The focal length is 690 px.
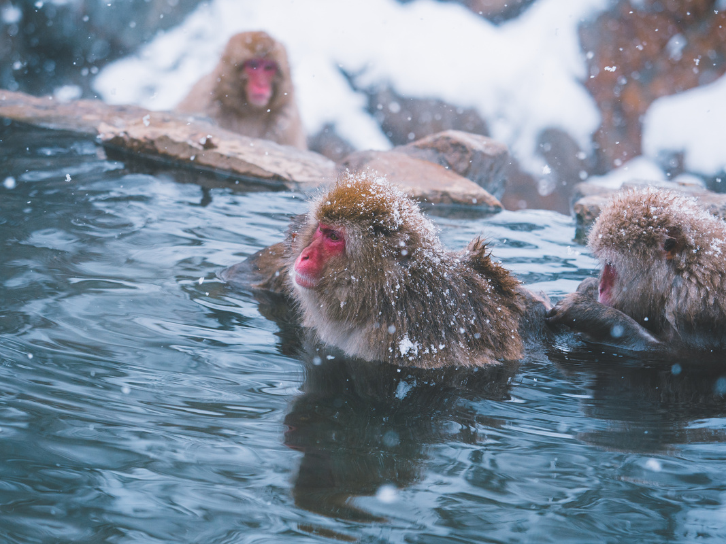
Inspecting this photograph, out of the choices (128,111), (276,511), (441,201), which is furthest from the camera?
(128,111)

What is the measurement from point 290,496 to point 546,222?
4766 millimetres

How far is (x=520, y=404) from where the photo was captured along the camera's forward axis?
2288 millimetres

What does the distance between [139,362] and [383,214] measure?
0.98m

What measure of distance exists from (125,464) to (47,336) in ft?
3.14

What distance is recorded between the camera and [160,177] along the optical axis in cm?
537

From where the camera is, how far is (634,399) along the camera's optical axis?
2.44 meters

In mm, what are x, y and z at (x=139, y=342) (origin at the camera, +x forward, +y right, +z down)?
(2462, -802, 252)

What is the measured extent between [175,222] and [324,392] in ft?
7.77

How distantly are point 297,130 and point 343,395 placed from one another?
6019 millimetres

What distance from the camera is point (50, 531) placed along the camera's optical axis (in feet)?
4.31

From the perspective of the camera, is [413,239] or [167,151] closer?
[413,239]

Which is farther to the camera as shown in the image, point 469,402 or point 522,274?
point 522,274

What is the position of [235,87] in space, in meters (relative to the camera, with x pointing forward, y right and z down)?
(7.32, -1.36, -1.97)

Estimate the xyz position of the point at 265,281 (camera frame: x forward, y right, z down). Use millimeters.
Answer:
(3474, -491, 50)

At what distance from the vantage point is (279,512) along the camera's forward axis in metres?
1.44

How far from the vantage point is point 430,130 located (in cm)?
1176

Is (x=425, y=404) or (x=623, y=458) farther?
(x=425, y=404)

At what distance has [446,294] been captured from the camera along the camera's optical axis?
256 cm

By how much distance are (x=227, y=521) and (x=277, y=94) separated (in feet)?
21.9

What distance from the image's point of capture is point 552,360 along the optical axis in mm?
2842

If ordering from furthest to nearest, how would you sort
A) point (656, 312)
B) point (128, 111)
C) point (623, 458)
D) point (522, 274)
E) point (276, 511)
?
point (128, 111)
point (522, 274)
point (656, 312)
point (623, 458)
point (276, 511)

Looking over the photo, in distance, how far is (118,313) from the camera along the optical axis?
2731 millimetres
